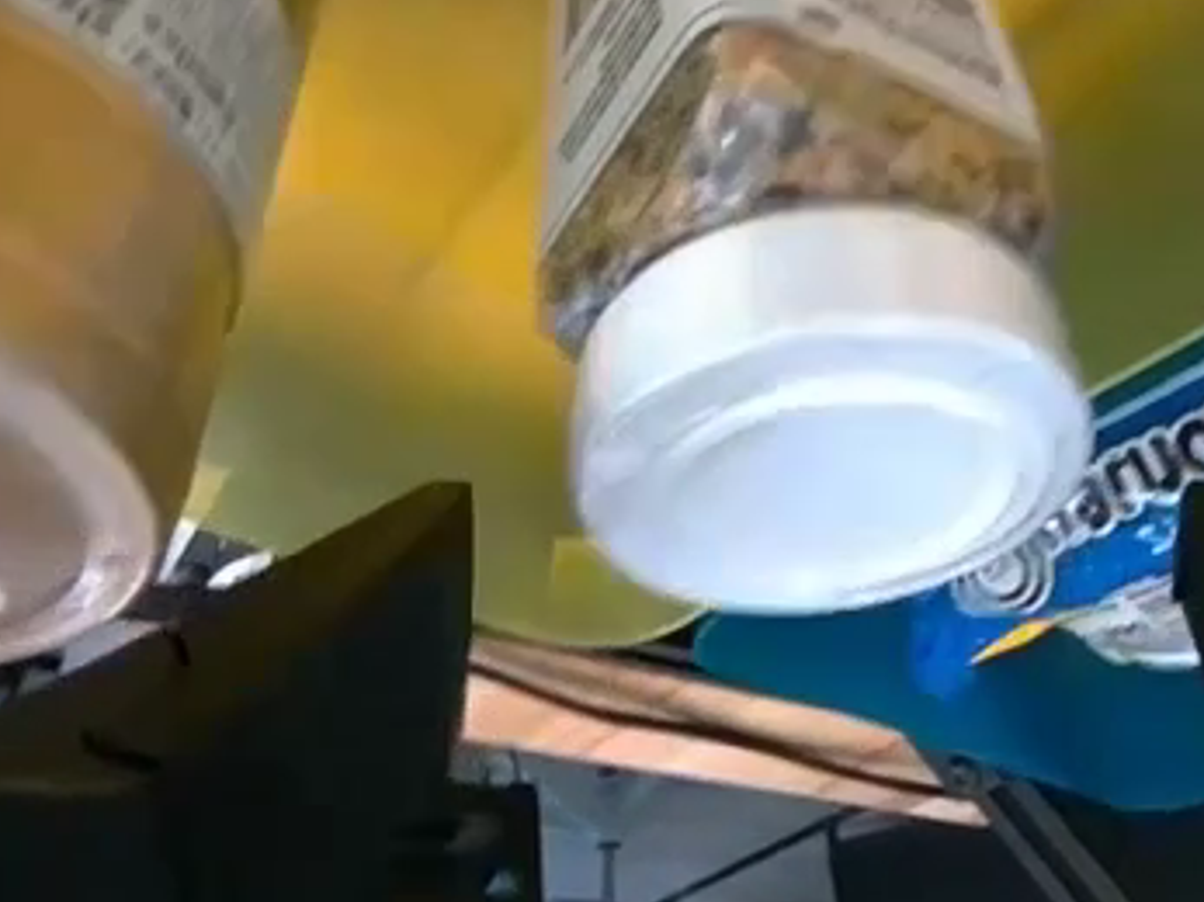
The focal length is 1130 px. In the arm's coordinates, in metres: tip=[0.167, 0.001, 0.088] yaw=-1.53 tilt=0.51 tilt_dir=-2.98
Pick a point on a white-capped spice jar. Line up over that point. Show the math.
White-capped spice jar: pixel (792, 216)
Where the gripper would land: (833, 515)
Offset right in the image ≈ -0.004 m
Offset up in the image ≈ 0.027 m
Image right, in the arm's axes = (cos(yaw), sin(yaw)) = (cos(-1.53), sin(-1.53)) = (0.041, -0.999)
Image up, in the arm's axes = (-sin(yaw), cos(yaw)) = (0.999, 0.041)
Move = offset right × image right + offset up × image up = -0.004 × (0.041, -0.999) + 0.027 × (0.999, 0.041) = (0.027, 0.005) m
Goal = tip + move = (0.167, 0.001) + (0.027, 0.005) = (0.194, 0.006) m
Length of the move = √(0.027² + 0.005²) = 0.027 m
Already lined up (within 0.02 m)? 0.027 ≥ 0.02, so no
